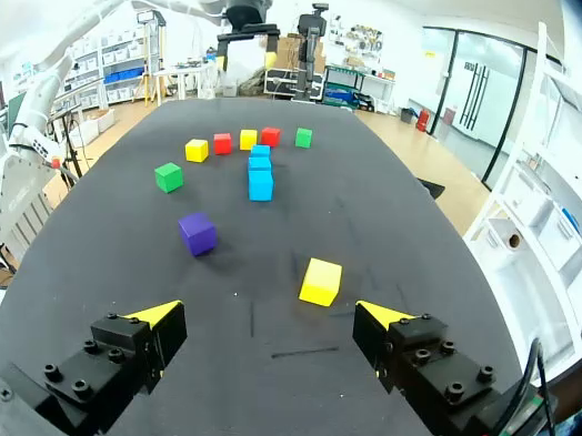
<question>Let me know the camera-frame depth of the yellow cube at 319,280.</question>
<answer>0.196 metres.</answer>
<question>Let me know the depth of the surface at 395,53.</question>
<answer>3.621 metres.</answer>
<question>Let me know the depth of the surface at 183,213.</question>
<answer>0.278 metres.</answer>
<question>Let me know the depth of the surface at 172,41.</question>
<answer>2.816 metres.</answer>
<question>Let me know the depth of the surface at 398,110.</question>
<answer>4.354 metres.</answer>
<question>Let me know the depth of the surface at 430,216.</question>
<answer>0.350 metres.</answer>
